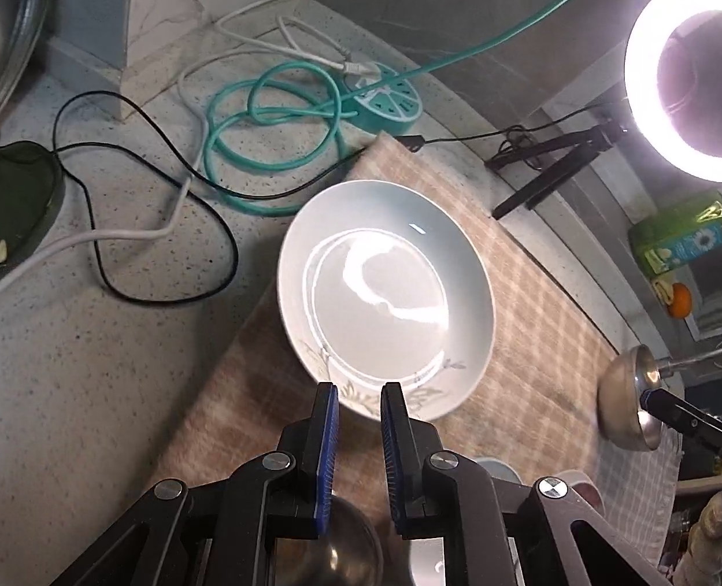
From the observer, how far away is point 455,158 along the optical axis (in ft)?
1.447

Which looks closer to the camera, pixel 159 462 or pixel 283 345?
pixel 159 462

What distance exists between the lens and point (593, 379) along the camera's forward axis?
0.386 meters

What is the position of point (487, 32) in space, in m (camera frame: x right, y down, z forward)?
(0.156, -0.321, 0.331)

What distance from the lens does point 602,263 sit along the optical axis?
19.88 inches

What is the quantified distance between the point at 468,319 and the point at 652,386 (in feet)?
1.182

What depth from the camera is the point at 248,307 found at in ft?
0.839

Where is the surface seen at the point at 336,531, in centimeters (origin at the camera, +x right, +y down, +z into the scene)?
(-1.3, 12.9, 16.0)

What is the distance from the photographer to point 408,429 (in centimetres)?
9.3

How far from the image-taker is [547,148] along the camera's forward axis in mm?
381

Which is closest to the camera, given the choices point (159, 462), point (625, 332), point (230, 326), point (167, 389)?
point (159, 462)

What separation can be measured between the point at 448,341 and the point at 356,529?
0.558ft

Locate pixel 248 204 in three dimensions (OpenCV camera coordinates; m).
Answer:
(-0.093, -0.073, 0.276)

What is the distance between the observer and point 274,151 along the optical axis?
31.1 centimetres

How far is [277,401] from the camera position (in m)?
0.216

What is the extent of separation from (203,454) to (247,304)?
11.6cm

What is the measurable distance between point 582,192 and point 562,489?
51.8 centimetres

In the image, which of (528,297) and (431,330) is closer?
(431,330)

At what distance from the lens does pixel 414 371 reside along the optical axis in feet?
0.862

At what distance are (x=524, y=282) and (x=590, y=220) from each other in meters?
0.231

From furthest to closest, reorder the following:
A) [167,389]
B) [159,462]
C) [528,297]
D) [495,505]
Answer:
[528,297] → [167,389] → [159,462] → [495,505]

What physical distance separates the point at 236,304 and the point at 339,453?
130 mm

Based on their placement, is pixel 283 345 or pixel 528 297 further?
pixel 528 297
